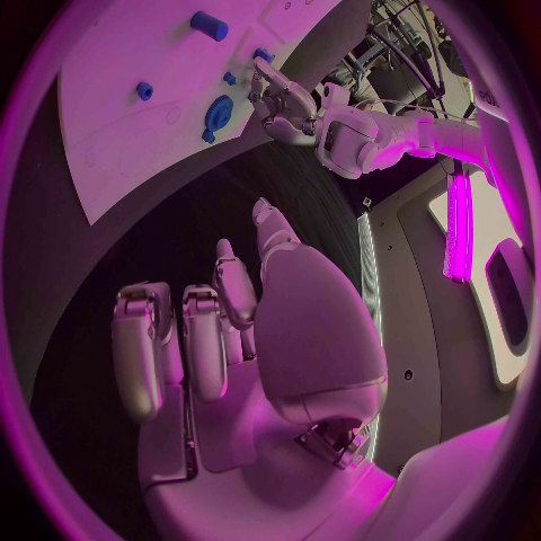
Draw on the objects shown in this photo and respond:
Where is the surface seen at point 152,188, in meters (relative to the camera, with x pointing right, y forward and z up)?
(-0.215, 0.223, 0.123)

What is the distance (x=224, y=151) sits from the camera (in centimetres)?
38.7

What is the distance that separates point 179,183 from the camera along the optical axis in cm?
30.4

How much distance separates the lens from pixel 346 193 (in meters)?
2.357

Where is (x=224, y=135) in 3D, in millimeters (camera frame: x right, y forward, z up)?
(-100, 302, 259)

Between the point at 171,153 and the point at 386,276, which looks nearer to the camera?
the point at 171,153

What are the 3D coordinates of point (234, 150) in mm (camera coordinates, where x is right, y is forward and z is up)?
(-105, 438, 319)

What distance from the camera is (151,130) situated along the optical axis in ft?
0.421

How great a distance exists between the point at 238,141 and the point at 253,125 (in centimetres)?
6.3

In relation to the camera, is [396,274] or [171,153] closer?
[171,153]

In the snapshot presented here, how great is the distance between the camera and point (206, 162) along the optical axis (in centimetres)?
35.3

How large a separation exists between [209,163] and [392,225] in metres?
2.379

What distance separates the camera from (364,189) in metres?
2.235

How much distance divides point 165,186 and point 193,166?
84mm

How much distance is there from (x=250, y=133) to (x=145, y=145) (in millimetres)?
384

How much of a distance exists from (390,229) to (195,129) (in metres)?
2.421

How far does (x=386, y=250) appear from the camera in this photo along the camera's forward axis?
62.58 inches

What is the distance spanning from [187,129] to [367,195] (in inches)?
117.33

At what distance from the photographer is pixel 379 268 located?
1.547m

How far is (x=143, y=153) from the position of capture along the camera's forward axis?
0.143 m
